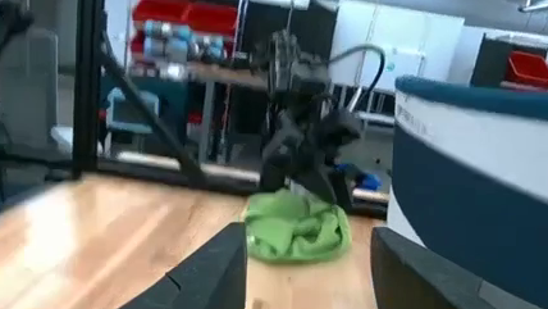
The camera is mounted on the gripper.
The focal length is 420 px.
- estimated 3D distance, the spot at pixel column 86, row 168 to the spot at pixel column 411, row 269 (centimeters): 71.5
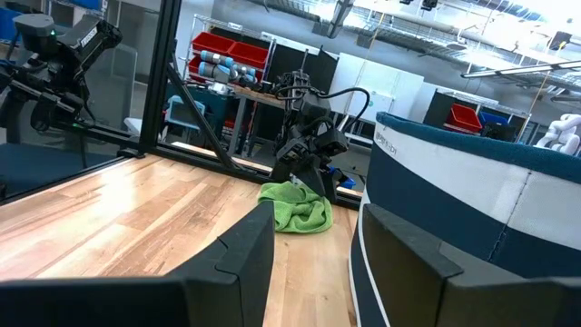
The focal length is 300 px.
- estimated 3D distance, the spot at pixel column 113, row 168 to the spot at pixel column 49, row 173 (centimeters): 71.9
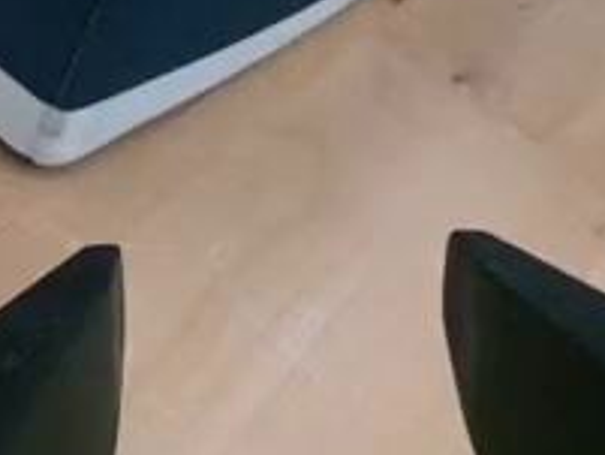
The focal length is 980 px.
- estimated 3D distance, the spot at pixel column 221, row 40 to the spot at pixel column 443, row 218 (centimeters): 7.5
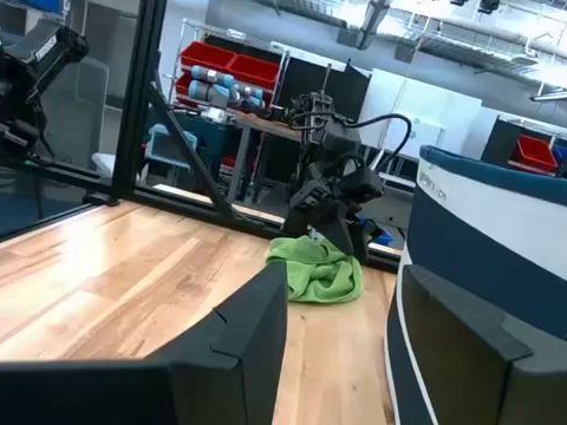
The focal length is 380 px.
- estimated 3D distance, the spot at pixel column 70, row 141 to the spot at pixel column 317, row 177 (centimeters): 118.4
